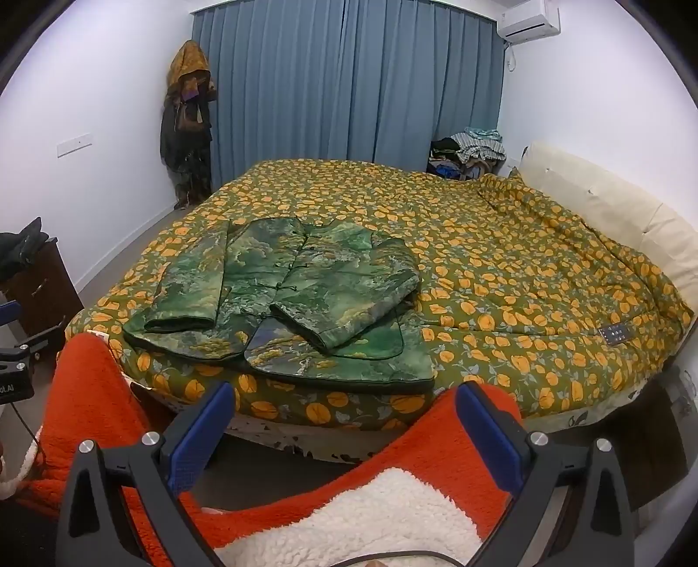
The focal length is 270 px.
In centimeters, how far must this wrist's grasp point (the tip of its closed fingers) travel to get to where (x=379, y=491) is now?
15.6

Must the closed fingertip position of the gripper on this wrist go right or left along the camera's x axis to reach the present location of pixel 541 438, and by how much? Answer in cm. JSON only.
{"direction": "right", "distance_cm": 6.8}

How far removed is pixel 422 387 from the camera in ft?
1.21

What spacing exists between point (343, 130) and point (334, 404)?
2.60 m

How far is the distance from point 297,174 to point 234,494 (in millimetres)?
1593

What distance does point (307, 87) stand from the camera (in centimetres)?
196.0

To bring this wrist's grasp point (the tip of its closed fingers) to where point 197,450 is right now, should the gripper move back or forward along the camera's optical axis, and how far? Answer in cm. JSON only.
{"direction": "back", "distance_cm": 5.1}

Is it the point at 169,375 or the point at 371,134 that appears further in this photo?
the point at 371,134

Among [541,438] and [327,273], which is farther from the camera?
[327,273]

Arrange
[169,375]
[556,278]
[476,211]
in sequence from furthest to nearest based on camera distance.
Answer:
[476,211] > [556,278] > [169,375]

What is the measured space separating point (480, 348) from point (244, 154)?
2.85m

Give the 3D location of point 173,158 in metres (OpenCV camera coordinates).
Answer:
(-1.631, -1.355, 1.928)

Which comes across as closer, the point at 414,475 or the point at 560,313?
the point at 414,475

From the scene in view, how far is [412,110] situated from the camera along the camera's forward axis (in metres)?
2.04

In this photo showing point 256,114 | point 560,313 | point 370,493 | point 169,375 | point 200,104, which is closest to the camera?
point 370,493

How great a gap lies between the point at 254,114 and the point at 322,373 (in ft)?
9.14

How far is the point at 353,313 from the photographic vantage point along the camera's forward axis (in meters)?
0.45

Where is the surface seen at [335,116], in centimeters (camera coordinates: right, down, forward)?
(-7.9, -177.5, 215.2)

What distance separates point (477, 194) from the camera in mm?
1531

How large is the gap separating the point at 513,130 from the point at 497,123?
0.41m

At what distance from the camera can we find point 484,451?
0.09 m

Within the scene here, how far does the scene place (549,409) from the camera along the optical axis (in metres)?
0.39

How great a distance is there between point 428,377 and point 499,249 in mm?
778

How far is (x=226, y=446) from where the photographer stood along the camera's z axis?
0.71 metres

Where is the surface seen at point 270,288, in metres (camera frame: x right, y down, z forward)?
(-0.152, -0.023, 0.541)

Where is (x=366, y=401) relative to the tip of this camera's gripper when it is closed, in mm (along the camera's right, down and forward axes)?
(34, 117, 253)

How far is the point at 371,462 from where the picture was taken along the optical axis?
291mm
